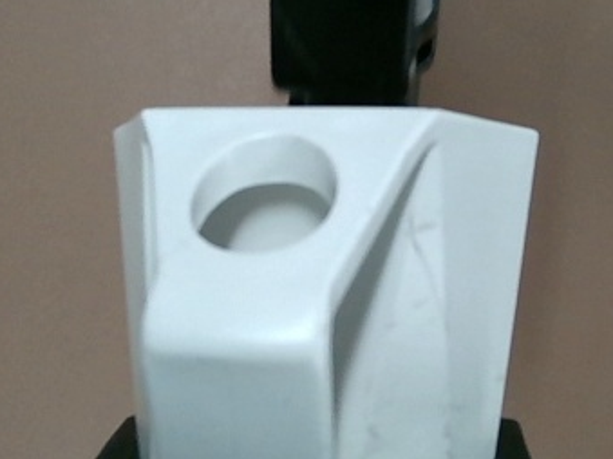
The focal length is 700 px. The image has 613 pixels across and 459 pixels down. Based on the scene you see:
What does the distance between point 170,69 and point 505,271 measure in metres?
0.426

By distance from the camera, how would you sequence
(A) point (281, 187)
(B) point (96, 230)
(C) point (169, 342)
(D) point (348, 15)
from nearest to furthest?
(C) point (169, 342)
(A) point (281, 187)
(D) point (348, 15)
(B) point (96, 230)

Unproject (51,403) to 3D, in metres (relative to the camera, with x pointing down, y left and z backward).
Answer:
(0.119, 0.173, -0.496)

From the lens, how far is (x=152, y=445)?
101 millimetres

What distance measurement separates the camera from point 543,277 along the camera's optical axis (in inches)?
20.32

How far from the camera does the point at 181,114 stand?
0.115m

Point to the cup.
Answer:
(322, 364)

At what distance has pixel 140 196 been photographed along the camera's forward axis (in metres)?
0.109

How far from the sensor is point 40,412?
49.6 centimetres

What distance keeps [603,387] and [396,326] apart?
458 millimetres

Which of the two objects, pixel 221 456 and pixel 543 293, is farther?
pixel 543 293

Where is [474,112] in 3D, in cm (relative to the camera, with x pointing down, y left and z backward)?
(-8.9, -12.8, -52.2)

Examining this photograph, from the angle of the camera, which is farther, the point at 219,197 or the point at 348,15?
the point at 348,15

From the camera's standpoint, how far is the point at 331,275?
0.097m

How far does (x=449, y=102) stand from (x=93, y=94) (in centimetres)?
26.1

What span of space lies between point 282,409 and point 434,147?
48mm

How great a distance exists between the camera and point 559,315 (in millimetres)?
515

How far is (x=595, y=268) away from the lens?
0.518 metres
